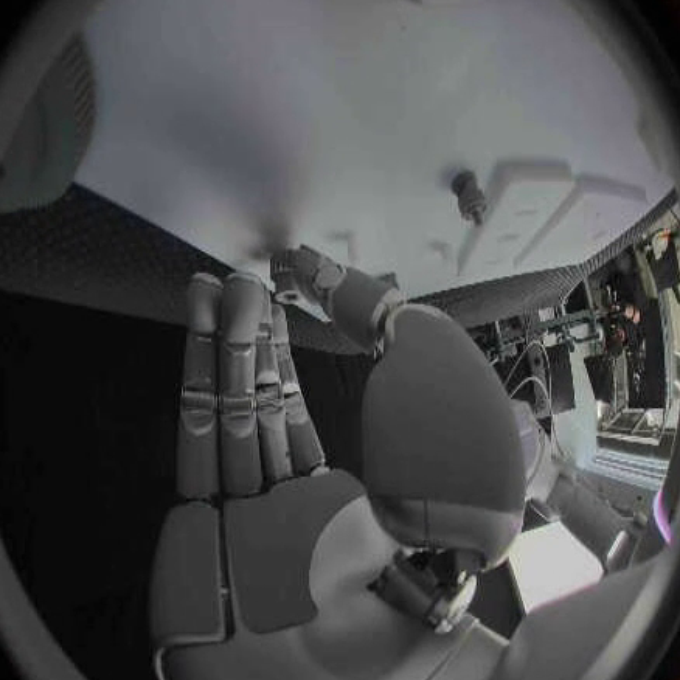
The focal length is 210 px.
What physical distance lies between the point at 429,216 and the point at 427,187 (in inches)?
0.93

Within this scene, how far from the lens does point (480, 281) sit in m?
0.230

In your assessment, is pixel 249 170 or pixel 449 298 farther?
pixel 449 298

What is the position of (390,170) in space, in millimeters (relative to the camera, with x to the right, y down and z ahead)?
(23, -60, 80)

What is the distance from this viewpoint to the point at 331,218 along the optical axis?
0.347 feet

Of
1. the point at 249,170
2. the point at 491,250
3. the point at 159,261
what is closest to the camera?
the point at 249,170

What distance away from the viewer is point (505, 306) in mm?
375

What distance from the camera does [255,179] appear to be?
0.240 feet

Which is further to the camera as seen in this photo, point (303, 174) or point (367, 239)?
point (367, 239)

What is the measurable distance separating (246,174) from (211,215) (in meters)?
0.027

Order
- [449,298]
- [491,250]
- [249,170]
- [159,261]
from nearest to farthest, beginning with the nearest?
[249,170] < [159,261] < [491,250] < [449,298]

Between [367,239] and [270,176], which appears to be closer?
[270,176]

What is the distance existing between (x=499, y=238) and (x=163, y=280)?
25.0cm

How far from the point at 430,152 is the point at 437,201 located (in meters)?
0.031

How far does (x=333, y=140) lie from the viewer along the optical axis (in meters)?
0.065

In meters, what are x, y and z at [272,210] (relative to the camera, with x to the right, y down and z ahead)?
(-0.032, -0.051, 0.092)

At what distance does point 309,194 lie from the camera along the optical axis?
0.088 metres

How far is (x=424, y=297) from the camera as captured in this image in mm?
264

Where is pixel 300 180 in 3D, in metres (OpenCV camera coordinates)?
(-0.016, -0.055, 0.080)

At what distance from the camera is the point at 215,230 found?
0.302ft

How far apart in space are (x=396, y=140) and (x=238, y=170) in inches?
2.45

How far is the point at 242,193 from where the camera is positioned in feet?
0.256

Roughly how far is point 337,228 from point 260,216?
44mm
